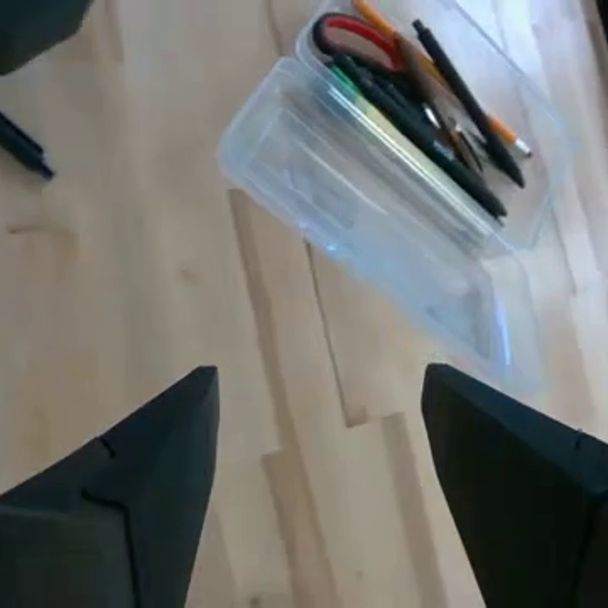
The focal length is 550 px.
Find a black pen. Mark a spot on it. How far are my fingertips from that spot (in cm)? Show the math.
Where the fingertips would meet: pixel (338, 395), depth ≈ 10.9 cm
Black pen: pixel (414, 129), depth ≈ 38.0 cm
Ahead = object depth - fingertip depth = 38.0 - 10.9 = 27.1 cm
Right of the fingertips ≈ 7.9 cm
Down from the fingertips ≈ -13.7 cm
Total distance = √(ahead² + right² + down²) = √(27.1² + 7.9² + (-13.7)²) = 31.4 cm
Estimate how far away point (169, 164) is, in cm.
31.8
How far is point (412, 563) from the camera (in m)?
0.343
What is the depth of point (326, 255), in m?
0.352
